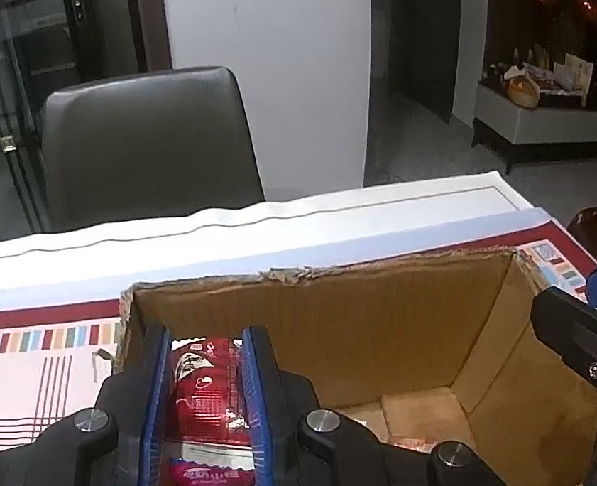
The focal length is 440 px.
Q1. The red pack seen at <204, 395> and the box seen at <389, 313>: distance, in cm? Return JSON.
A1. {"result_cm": 17.0}

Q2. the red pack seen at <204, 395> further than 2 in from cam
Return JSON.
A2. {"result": true}

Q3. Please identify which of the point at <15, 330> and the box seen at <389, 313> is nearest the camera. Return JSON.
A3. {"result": "box seen at <389, 313>"}

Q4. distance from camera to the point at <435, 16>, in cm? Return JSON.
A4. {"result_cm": 257.1}

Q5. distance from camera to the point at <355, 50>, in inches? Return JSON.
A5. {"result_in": 48.1}

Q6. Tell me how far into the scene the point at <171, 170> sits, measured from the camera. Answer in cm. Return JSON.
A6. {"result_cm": 74.8}

